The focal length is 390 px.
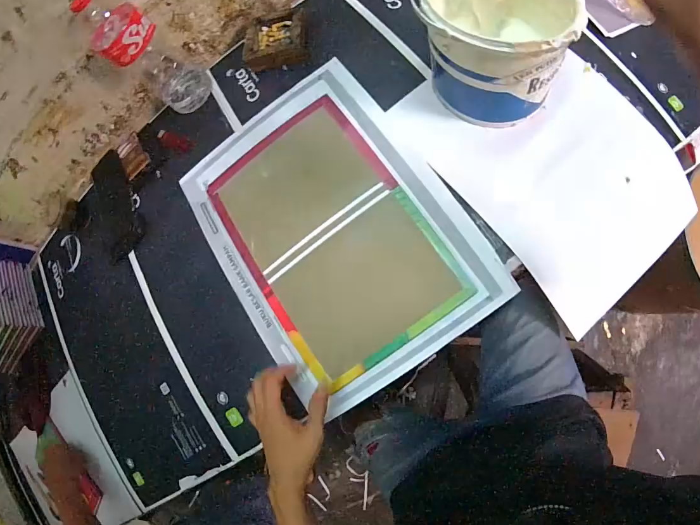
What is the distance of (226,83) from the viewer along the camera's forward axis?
62.1 cm

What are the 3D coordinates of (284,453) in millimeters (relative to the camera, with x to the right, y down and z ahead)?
(-75, 206, 384)

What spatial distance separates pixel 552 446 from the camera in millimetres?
479

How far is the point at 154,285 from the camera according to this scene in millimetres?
601

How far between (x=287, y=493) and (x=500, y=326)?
1.250 ft

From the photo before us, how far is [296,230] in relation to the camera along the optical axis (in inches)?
20.91

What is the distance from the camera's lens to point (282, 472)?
377 mm

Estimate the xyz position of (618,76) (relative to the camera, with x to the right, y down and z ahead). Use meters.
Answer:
(0.416, -0.304, 0.454)

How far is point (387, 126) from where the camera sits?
52.9 centimetres

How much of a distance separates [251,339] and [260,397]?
138mm

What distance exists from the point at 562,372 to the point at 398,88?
0.486 meters

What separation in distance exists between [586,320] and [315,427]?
395 mm

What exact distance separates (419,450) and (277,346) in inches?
11.58

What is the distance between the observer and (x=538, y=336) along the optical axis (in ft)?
1.672

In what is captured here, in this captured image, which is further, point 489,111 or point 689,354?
point 689,354

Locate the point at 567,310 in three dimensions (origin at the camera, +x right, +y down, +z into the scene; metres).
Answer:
(0.297, 0.065, 0.470)

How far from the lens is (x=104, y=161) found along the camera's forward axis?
681mm

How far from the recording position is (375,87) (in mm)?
544

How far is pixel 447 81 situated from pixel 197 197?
16.40 inches
